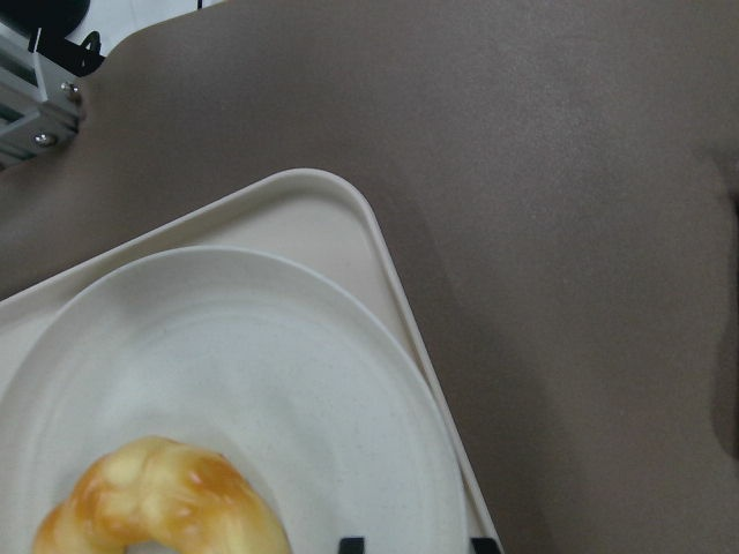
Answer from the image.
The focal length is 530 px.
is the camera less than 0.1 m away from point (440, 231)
No
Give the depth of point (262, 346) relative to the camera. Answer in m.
Point (262, 346) sits about 0.211 m away.
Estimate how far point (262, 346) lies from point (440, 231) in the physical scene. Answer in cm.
It comes to 8.6 cm.
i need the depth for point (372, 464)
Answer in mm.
I'd say 195 mm.
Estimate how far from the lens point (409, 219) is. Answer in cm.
It's roughly 22.4 cm from the lens.
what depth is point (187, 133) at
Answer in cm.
Its depth is about 25.6 cm.
